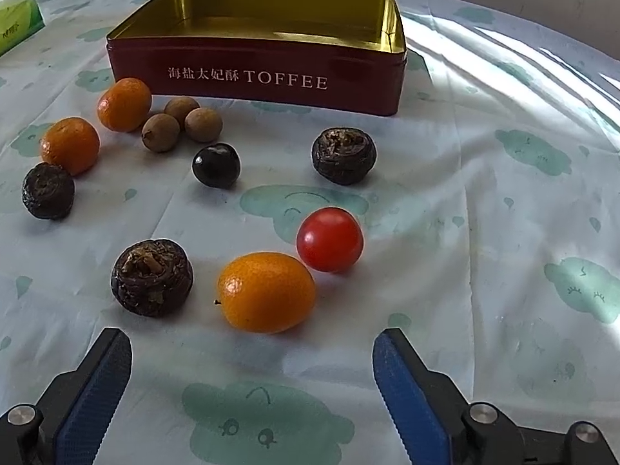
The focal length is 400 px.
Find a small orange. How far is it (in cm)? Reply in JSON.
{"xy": [267, 293], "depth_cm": 15.2}
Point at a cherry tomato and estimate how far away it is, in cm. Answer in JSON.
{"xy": [327, 235], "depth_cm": 17.5}
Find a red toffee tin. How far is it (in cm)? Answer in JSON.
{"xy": [303, 46], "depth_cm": 24.9}
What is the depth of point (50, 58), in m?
0.39
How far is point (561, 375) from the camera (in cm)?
14.1
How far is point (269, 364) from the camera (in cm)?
16.3
